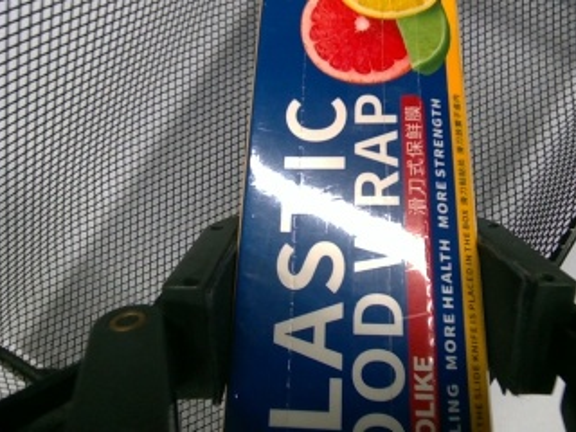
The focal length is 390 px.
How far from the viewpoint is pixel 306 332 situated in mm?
81

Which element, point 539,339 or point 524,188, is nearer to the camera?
point 539,339

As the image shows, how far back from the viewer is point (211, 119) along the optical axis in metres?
0.196

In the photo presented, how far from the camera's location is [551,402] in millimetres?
164

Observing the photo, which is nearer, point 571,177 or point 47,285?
point 571,177

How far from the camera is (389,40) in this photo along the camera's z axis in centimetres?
10.2

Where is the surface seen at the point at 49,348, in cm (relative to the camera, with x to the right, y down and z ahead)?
(-11.6, 6.5, 19.9)

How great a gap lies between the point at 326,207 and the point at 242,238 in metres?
0.021

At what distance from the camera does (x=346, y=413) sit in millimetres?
75

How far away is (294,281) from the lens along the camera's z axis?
85 mm

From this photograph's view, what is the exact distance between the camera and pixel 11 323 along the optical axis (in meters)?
0.202

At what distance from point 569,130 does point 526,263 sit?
13.9 centimetres

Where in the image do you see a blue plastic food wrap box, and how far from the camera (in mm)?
(355,224), 87 mm

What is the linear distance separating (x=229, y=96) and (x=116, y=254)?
9.6cm

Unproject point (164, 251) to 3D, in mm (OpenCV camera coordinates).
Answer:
(-59, 17, 194)

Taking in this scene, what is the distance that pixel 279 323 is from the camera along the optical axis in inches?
3.26

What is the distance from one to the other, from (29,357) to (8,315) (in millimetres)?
23

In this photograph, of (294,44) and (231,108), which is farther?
(231,108)
